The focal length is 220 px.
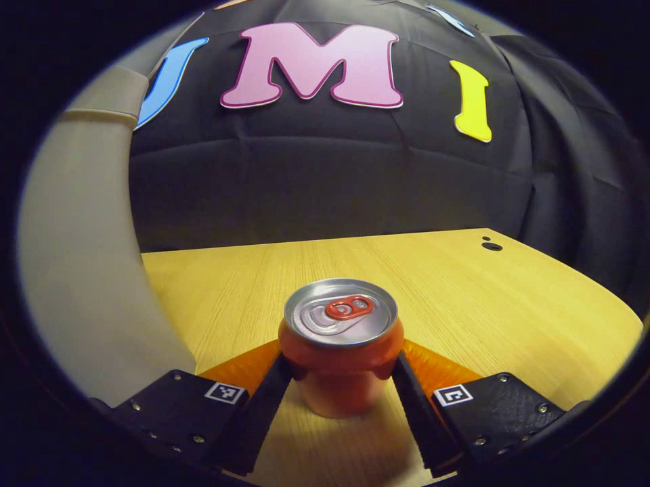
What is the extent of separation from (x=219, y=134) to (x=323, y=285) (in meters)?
0.407

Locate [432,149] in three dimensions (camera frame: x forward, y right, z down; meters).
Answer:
(0.402, 0.235, -0.243)

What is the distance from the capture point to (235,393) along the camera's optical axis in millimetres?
63

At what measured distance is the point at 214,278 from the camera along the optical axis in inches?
13.31

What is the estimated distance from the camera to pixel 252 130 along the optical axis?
346 mm

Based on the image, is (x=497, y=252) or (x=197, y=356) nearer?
(x=197, y=356)

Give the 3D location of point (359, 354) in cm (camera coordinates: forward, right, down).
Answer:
(8.1, 1.4, 5.4)

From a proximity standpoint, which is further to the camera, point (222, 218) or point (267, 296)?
point (222, 218)

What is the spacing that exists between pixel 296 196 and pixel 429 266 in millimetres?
303

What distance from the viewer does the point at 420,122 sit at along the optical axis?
1.196 feet

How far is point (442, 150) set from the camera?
1.326 feet

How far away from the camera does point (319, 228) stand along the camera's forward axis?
488 mm

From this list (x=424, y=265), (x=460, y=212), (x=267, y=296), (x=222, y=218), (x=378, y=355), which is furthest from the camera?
(x=460, y=212)

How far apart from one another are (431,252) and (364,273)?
0.171 meters

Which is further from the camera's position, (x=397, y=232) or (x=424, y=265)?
(x=397, y=232)

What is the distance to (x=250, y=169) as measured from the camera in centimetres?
39.0

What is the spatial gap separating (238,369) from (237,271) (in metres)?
0.294

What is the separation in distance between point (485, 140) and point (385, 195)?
34.9cm

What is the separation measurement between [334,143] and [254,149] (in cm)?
15.7

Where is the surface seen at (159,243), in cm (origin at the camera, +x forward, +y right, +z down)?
(44.5, -43.4, -0.6)

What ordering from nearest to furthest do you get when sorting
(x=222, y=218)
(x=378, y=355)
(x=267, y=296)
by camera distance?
1. (x=378, y=355)
2. (x=267, y=296)
3. (x=222, y=218)

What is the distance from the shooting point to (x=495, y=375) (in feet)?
0.181

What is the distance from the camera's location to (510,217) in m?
0.538
